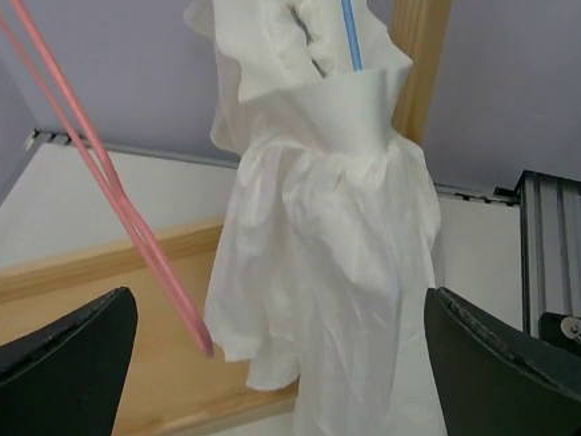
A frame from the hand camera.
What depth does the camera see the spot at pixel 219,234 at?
~64.1 cm
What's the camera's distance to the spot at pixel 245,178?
~28.9 cm
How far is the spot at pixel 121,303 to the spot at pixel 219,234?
~50.6 cm
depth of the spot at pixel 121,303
~13.7 cm
